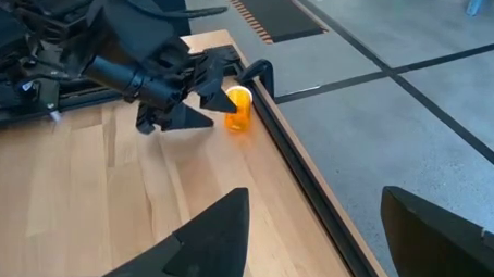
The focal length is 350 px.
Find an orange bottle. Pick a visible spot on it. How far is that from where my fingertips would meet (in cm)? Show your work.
Where the fingertips would meet: pixel (321, 203), depth ≈ 10.9 cm
Orange bottle: pixel (237, 120), depth ≈ 54.8 cm
Forward = object depth − fingertip depth = 54.8 − 10.9 = 43.9 cm
Right of the fingertips ≈ -8.7 cm
Down from the fingertips ≈ -5.6 cm
Straight-line distance = √(forward² + right² + down²) = √(43.9² + (-8.7)² + (-5.6)²) = 45.1 cm
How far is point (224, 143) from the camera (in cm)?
53.8
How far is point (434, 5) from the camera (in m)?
2.97
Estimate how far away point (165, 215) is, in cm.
44.1
